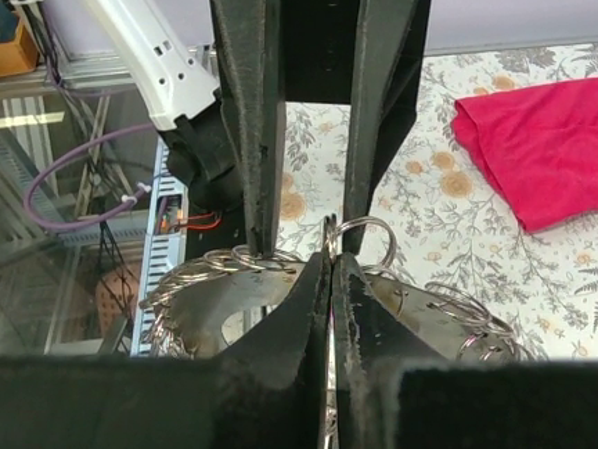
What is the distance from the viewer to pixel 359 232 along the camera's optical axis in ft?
0.502

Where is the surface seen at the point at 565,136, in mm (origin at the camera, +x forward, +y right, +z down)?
(647, 332, -109)

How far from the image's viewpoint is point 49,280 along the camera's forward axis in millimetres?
608

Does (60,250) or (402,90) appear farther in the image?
(60,250)

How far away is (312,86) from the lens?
0.677 feet

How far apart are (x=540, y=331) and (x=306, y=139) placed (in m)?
0.361

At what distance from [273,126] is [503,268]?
1.565 ft

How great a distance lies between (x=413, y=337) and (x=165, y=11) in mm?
799

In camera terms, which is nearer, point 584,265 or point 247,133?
point 247,133

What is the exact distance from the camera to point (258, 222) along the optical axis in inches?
6.04

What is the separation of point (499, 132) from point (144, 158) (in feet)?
1.478

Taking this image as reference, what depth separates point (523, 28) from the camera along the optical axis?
82.7 centimetres

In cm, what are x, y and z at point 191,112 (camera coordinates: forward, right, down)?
(51.2, -10.0, -10.5)

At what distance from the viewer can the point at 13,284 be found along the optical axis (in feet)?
1.994

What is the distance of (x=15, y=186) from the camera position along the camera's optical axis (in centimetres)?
69.1

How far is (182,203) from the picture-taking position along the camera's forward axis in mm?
655

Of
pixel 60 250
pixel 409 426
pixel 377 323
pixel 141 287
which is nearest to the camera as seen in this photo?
pixel 409 426

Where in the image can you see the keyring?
(222,294)
